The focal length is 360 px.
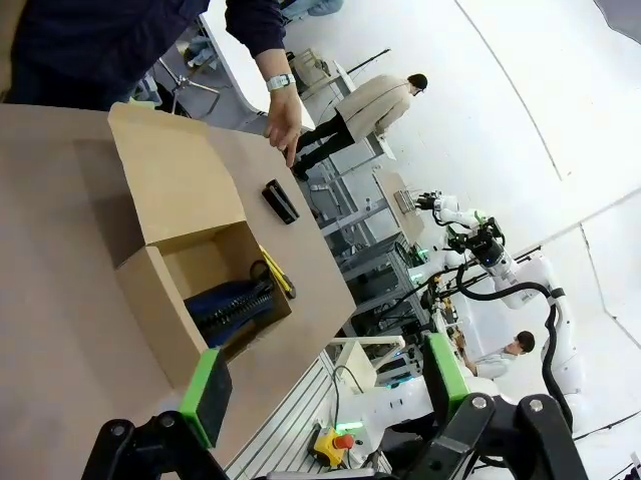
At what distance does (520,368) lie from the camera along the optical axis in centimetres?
321.0

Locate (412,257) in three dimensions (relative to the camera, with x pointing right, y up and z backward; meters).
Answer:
(0.745, -0.136, -2.874)

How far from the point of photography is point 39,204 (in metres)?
0.362

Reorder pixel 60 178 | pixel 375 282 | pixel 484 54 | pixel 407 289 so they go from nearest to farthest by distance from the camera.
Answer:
pixel 60 178 → pixel 407 289 → pixel 375 282 → pixel 484 54

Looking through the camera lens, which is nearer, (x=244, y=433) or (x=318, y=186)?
(x=244, y=433)

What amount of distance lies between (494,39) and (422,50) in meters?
0.862

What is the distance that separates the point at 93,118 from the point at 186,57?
247.1 cm

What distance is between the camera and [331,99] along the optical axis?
3955 millimetres

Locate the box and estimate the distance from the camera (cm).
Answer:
(171, 312), 41.1 cm

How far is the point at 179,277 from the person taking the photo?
539 millimetres

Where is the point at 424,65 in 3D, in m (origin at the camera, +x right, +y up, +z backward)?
(1.198, 2.011, -3.743)

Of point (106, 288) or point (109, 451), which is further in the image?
point (106, 288)

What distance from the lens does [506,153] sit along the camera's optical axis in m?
3.597

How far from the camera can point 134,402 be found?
1.237 feet

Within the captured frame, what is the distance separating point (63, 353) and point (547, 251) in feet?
14.263

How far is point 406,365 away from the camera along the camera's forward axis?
2.638 metres

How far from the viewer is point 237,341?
518mm

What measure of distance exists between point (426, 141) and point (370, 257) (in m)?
1.828
